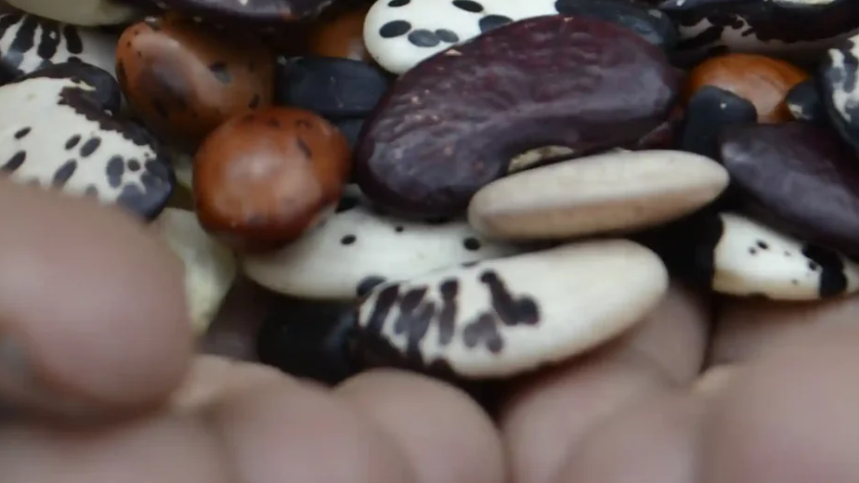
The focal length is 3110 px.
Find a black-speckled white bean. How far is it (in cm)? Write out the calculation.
Location: (512, 311)
Edges: (355, 342), (669, 278)
Span in the image = √((669 − 355)² + (342 − 278)²) = 320 px
Real span ≈ 2.2 cm
Depth = focal length × real span / span in the image = 3110 × 2.2 / 320 = 21.4 cm
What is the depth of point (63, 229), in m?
0.191
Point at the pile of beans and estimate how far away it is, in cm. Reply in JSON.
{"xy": [523, 14], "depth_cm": 24.6}
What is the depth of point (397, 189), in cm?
23.0
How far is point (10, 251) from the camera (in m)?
0.189
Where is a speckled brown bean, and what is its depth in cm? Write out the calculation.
Location: (509, 111)
Edges: (357, 166), (664, 55)
Span in the image = √((664 − 357)² + (166 − 55)²) = 326 px
Real span ≈ 2.5 cm
Depth = focal length × real span / span in the image = 3110 × 2.5 / 326 = 23.8 cm
